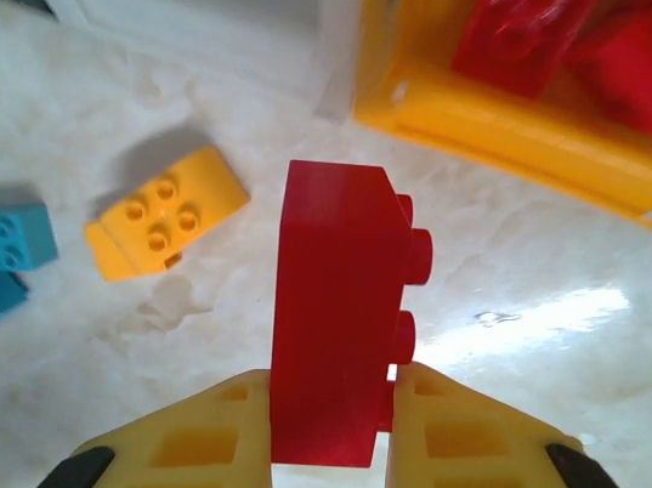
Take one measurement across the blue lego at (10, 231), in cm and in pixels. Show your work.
Actual span ≈ 3.3 cm
Edge pixels: (4, 208), (20, 270)
Apparent span = √((20 - 4)² + (270 - 208)²) = 64 px
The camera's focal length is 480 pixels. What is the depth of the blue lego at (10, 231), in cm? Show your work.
Depth = focal length × actual span / apparent span = 480 × 3.3 / 64 = 24.8 cm
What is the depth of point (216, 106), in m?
0.21
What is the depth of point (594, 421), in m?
0.21
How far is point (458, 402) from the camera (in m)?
0.07
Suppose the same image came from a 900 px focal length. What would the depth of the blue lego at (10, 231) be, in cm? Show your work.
Depth = focal length × actual span / apparent span = 900 × 3.3 / 64 = 46.4 cm
